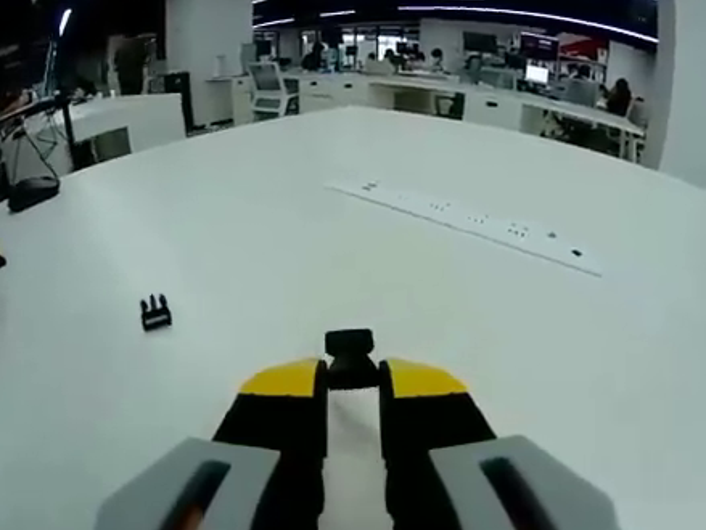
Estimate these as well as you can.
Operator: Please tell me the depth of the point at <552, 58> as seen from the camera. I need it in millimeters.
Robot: ~3766 millimeters
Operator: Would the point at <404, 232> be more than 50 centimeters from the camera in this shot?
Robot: no
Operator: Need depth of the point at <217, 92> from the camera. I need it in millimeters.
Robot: ~3985 millimeters
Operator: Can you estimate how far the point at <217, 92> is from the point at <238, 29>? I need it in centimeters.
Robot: ~100.7 centimeters
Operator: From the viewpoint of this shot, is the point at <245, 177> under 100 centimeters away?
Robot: yes
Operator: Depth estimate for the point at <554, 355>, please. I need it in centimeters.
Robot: ~17.9 centimeters
